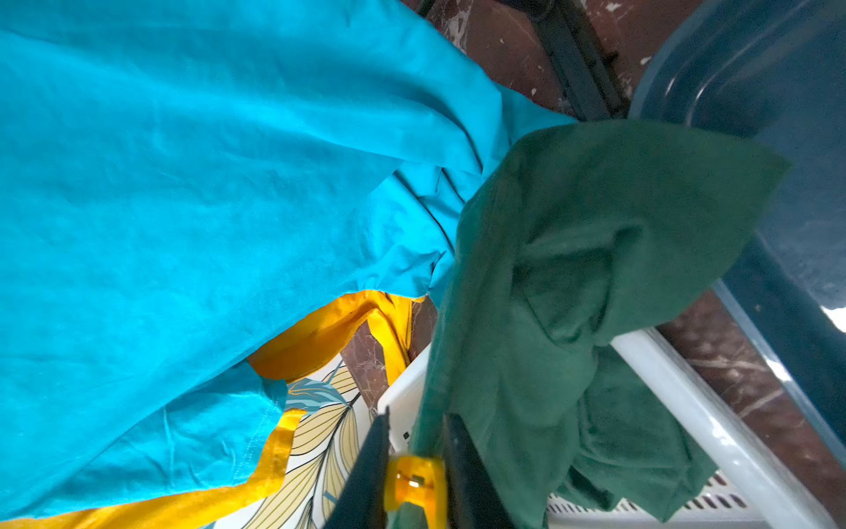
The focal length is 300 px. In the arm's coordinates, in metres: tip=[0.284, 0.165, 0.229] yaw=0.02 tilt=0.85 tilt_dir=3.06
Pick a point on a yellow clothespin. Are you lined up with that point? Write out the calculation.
Yellow clothespin: pixel (415, 486)
Where the gripper would land, going straight down: (550, 321)
Gap right in the image ≈ 0.012 m, after correcting for the viewing angle (in raw pixels, the point is left of the landing spot)
Gap up in the image ≈ 0.003 m
Image right, in the arm's axes = (cos(yaw), sin(yaw)) = (cos(0.02), sin(0.02)) = (1.000, 0.020)
Image up, in the arm's axes = (-sin(yaw), cos(yaw)) = (-0.020, 1.000)
Move = gap right × image right + gap up × image up = 0.012 × (1.000, 0.020) + 0.003 × (-0.020, 1.000) = (0.012, 0.003) m
Target = tip + move = (0.284, 0.165) + (0.012, 0.003) = (0.296, 0.168) m
Length of the move = √(0.012² + 0.003²) = 0.012 m
Lined up (within 0.02 m)? 0.012 < 0.02, so yes
